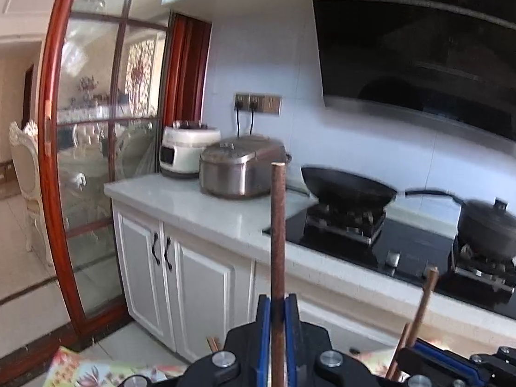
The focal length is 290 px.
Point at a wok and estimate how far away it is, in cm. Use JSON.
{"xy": [339, 189], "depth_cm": 74.1}
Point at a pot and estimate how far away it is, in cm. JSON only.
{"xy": [496, 235], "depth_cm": 58.3}
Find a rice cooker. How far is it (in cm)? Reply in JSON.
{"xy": [185, 139], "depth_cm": 112.1}
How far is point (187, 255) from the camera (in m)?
0.90
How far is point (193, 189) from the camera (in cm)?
109.3
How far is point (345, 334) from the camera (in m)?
0.67
